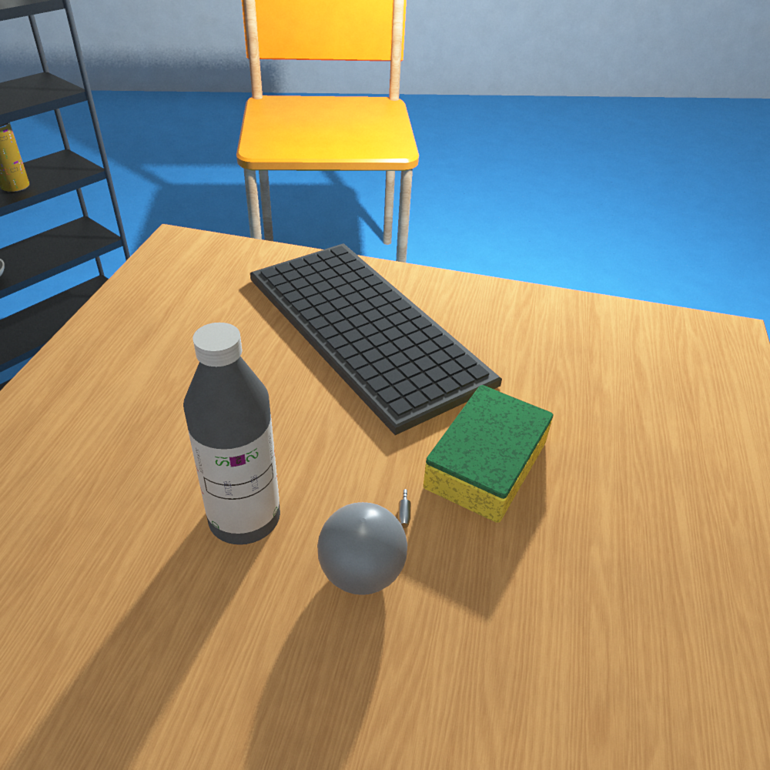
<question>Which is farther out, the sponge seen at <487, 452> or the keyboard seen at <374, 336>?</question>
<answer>keyboard</answer>
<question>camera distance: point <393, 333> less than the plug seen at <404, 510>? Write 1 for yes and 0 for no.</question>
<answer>0</answer>
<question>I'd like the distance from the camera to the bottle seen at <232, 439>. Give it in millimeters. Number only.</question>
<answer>475</answer>
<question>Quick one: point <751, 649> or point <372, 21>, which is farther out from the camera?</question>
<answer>point <372, 21></answer>
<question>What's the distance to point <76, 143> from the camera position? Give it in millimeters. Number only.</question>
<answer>2739</answer>
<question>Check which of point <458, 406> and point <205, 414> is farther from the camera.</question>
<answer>point <458, 406></answer>
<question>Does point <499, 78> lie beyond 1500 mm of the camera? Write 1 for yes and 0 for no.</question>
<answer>1</answer>
